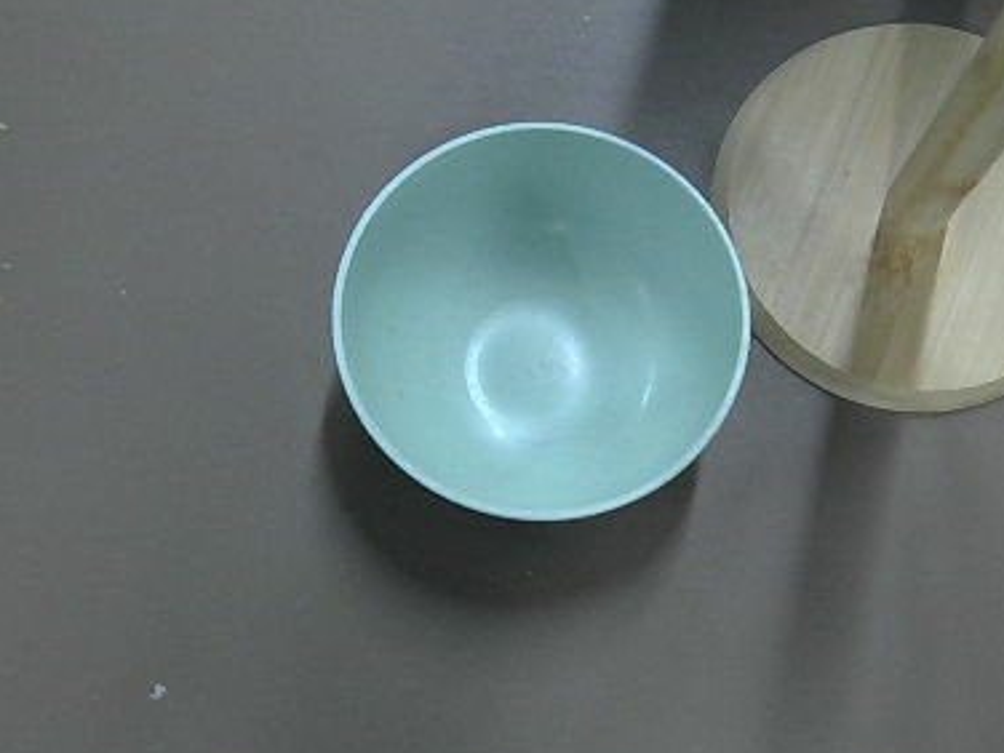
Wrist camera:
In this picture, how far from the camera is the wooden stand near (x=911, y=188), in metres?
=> 0.424
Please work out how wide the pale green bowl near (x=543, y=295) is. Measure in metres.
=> 0.133
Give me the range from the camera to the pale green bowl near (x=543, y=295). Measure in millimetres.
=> 444
